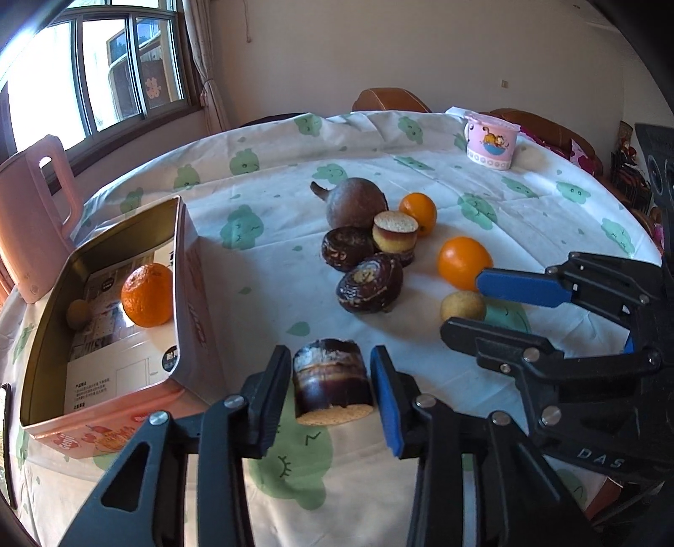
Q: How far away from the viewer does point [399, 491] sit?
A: 0.082 meters
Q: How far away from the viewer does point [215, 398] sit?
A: 0.105 meters
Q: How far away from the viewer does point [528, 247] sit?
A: 0.186 meters
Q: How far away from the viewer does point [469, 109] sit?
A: 1.832 meters
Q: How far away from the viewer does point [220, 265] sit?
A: 0.193 meters
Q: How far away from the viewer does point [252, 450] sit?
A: 0.064 meters
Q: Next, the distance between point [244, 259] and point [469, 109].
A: 2.823 meters
